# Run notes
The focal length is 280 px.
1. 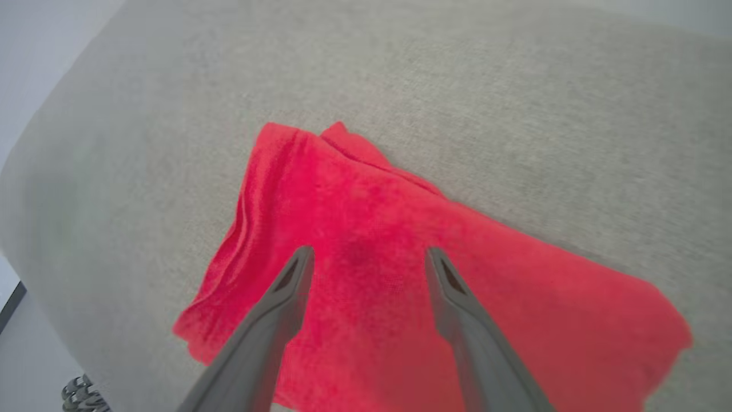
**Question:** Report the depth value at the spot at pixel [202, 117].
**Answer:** 25.5 centimeters

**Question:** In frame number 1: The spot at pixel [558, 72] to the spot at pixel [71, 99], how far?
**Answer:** 55.9 centimeters

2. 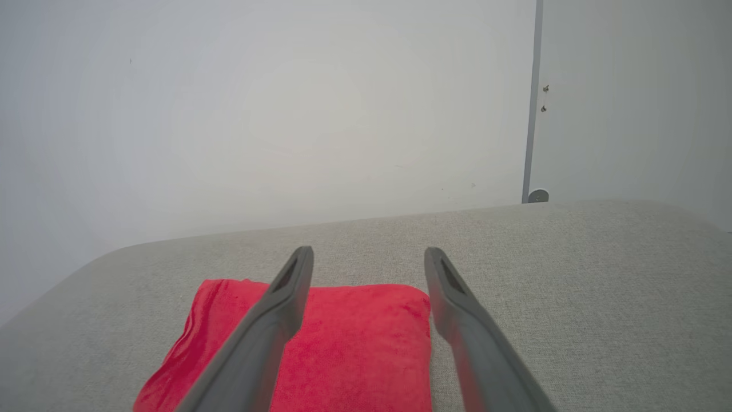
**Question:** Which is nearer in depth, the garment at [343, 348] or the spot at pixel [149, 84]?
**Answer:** the garment at [343, 348]

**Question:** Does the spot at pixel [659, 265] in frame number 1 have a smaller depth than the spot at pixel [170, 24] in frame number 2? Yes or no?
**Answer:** yes

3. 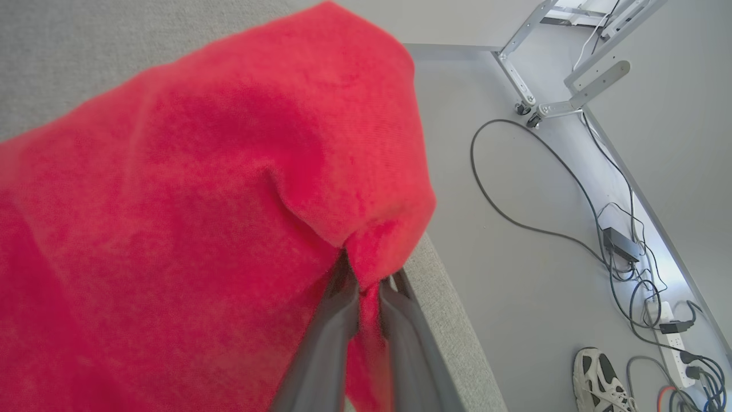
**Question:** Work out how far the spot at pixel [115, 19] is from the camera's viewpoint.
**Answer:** 18.3 centimeters

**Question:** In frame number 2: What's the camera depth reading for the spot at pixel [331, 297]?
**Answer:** 25.8 centimeters

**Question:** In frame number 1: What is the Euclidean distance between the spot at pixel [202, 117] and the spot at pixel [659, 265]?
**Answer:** 34.4 centimeters

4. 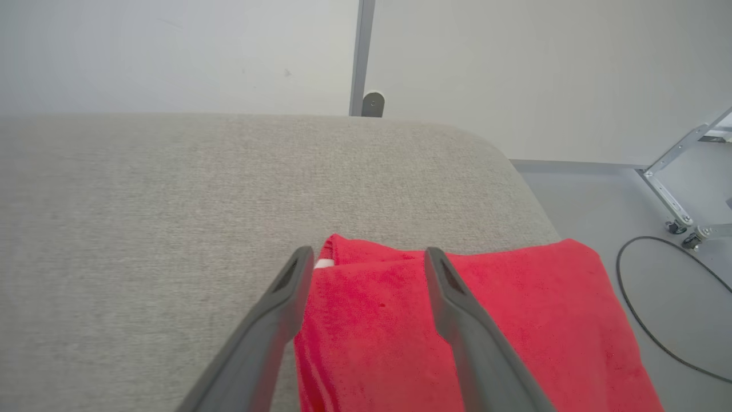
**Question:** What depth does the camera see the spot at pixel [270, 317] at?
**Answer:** 7.4 centimeters

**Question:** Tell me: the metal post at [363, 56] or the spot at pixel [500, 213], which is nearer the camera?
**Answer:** the spot at pixel [500, 213]

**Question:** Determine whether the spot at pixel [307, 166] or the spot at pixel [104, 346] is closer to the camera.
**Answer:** the spot at pixel [104, 346]

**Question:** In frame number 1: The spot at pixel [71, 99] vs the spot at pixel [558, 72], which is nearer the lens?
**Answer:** the spot at pixel [558, 72]

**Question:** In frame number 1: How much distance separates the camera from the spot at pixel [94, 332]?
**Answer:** 23.3 centimeters

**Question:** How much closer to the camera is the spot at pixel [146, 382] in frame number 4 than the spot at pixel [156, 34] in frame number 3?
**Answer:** 5.3 centimeters

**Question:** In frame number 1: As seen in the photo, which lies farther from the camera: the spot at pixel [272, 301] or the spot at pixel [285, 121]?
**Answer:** the spot at pixel [285, 121]

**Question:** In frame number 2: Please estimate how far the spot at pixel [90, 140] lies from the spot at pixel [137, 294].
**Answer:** 58.8 centimeters

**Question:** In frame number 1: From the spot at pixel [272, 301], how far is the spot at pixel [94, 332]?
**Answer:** 26.7 centimeters

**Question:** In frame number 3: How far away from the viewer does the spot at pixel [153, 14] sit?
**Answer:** 19.6 centimeters

